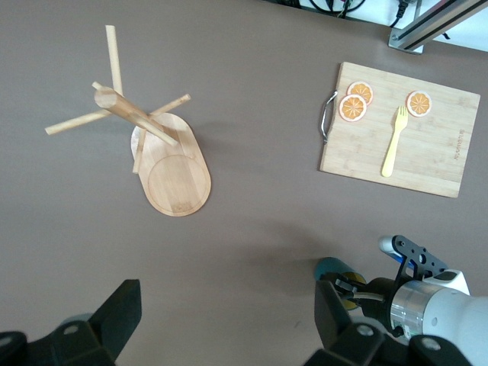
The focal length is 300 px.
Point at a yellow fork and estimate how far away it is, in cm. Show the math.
Location: (402, 117)
Edge pixels: (386, 176), (405, 107)
Size in pixels = √((405 − 386)² + (176 − 107)²) = 72 px
True size ≈ 15.6 cm
Depth = focal length × true size / size in pixels = 300 × 15.6 / 72 = 65.0 cm
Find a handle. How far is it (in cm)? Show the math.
Location: (386, 171)
Edge pixels: (385, 176), (398, 132)
Size in pixels = √((398 − 385)² + (176 − 132)²) = 46 px
True size ≈ 10.0 cm
Depth = focal length × true size / size in pixels = 300 × 10.0 / 46 = 65.2 cm
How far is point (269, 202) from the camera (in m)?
0.645
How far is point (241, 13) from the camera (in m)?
0.614
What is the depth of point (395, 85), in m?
0.638
